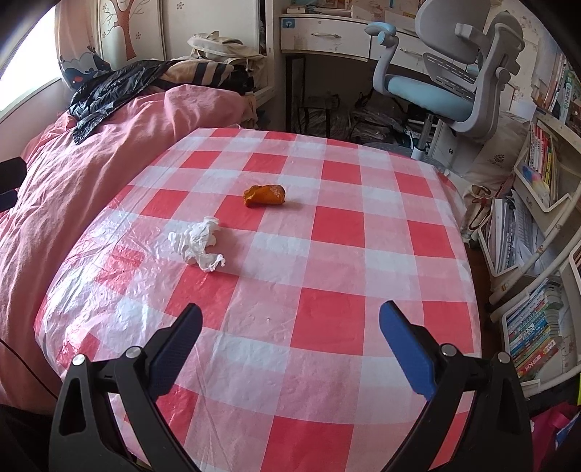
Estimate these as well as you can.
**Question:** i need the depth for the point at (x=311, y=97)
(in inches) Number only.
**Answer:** 49.7

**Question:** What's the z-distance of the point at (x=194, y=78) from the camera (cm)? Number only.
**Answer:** 50.3

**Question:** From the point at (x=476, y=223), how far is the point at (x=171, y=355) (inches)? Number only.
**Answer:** 39.6

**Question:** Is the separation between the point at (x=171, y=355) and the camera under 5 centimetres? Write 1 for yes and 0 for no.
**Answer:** 0

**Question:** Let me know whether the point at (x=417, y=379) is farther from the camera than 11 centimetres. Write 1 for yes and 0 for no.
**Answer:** 0

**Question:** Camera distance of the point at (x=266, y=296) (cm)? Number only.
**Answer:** 18.1

